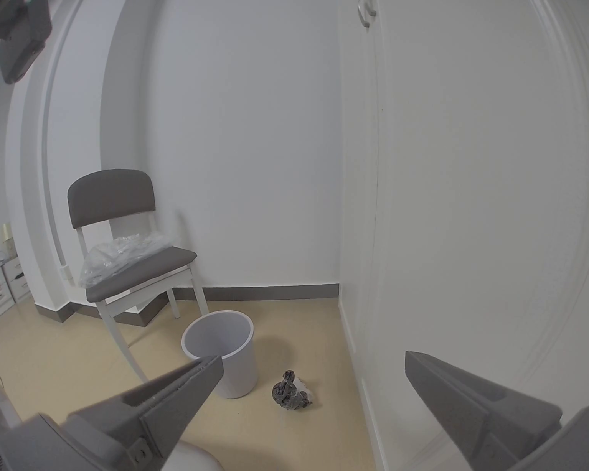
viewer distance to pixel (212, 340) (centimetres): 63.7
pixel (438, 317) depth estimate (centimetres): 17.9
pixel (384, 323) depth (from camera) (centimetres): 33.2
